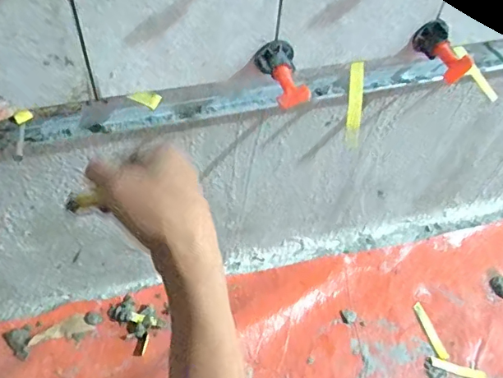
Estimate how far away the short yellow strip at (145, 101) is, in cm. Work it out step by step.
Opposite edges: (129, 95), (156, 108)
Physical size ~ 2.5 cm
Size in the image = sqrt((156 - 129)**2 + (108 - 95)**2) = 30 px
Focal length ~ 500 px
Depth = focal length * physical size / size in the image = 500 * 2.5 / 30 = 41.7 cm
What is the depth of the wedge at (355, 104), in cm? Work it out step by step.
Opposite edges: (358, 61), (352, 146)
Physical size ~ 7.7 cm
Size in the image = sqrt((358 - 352)**2 + (146 - 61)**2) = 85 px
Depth = focal length * physical size / size in the image = 500 * 7.7 / 85 = 45.3 cm
